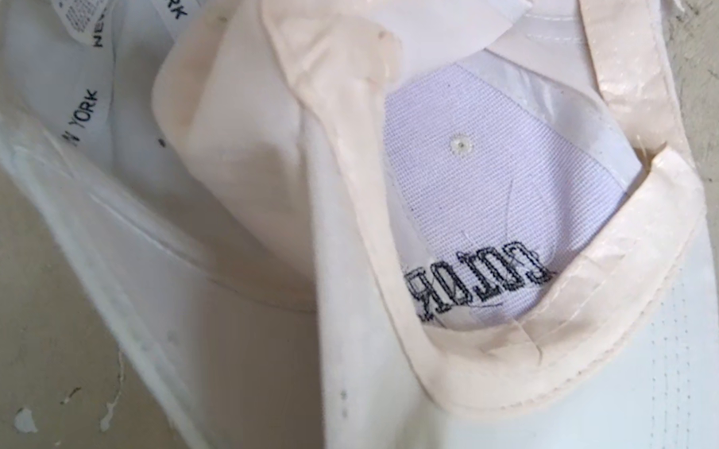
1. Give me the range from the camera to the point at 85,403.
Looking through the camera, the point at 85,403 is about 18 cm away.
2. Please report the distance between the lens and the point at 36,270.
The z-distance from the camera to the point at 36,270 is 19 cm.
3. Looking at this photo, what's the depth of the point at 558,225?
Looking through the camera, the point at 558,225 is about 18 cm away.
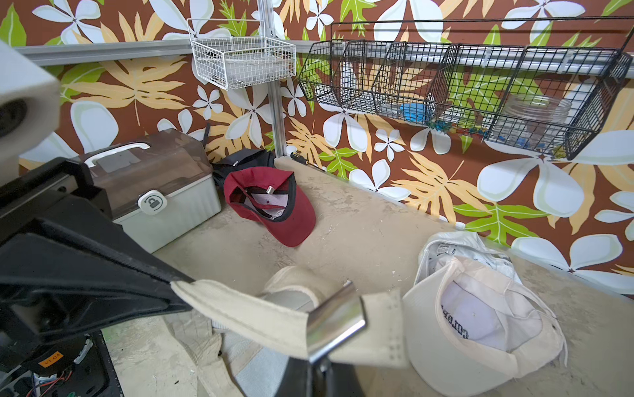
4. Give me the range from the camera to the point at 513,21.
Looking through the camera, the point at 513,21 is about 41 cm away.
5. Please report the distance between the lens and the point at 481,180.
The z-distance from the camera to the point at 481,180 is 56 cm.
6. Looking at this photo, what's the depth of the point at 173,112?
Looking through the camera, the point at 173,112 is about 66 cm away.
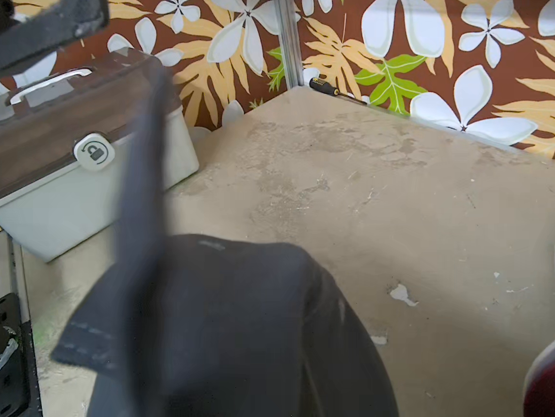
7. Give me the range from the camera to the point at 395,300.
Looking through the camera, the point at 395,300 is about 38 cm away.
8. Please report the distance between the lens and the point at 210,137.
The z-distance from the camera to the point at 210,137 is 76 cm.
9. Looking at this photo, what's the depth of the point at 387,234?
Looking through the camera, the point at 387,234 is about 45 cm away.
